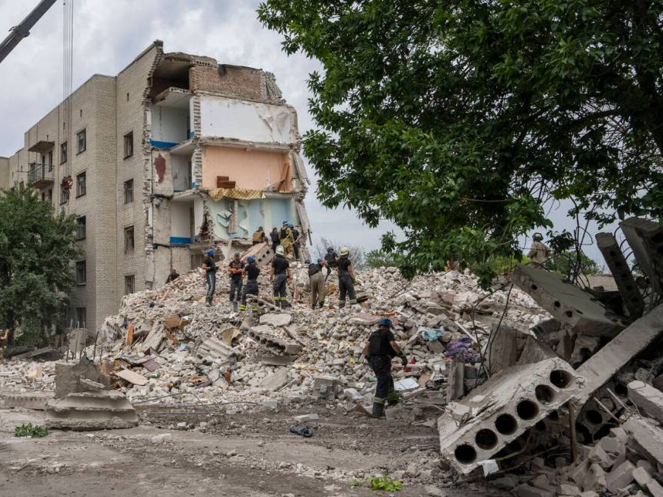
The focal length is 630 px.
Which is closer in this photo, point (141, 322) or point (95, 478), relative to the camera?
point (95, 478)

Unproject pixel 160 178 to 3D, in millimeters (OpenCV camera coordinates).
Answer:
(-7851, -3210, 28729)

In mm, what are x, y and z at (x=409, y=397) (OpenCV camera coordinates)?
(1373, 2614, 11009)

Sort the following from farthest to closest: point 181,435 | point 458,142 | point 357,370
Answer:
point 357,370, point 181,435, point 458,142

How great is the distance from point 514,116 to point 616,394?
355cm

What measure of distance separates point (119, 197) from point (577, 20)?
2717 cm

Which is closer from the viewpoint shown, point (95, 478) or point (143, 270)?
point (95, 478)

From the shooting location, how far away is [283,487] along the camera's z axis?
619 centimetres

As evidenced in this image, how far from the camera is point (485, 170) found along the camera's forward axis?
7.46 metres

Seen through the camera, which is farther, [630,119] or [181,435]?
[181,435]

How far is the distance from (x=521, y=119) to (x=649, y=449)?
435cm

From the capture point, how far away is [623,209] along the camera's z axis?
705 centimetres

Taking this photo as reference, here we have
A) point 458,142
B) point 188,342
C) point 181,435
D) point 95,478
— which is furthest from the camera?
point 188,342

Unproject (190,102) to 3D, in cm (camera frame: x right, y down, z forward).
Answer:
(-621, -644, 2763)

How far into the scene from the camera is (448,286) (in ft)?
58.9

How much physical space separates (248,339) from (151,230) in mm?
14247

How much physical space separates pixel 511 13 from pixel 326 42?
12.5ft

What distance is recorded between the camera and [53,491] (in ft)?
19.9

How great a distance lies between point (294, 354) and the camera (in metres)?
14.4

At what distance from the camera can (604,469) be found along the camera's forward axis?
5.58 m

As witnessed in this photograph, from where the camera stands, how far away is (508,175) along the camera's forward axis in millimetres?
7741

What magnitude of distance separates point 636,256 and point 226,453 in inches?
233

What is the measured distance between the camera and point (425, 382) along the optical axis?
1160 cm
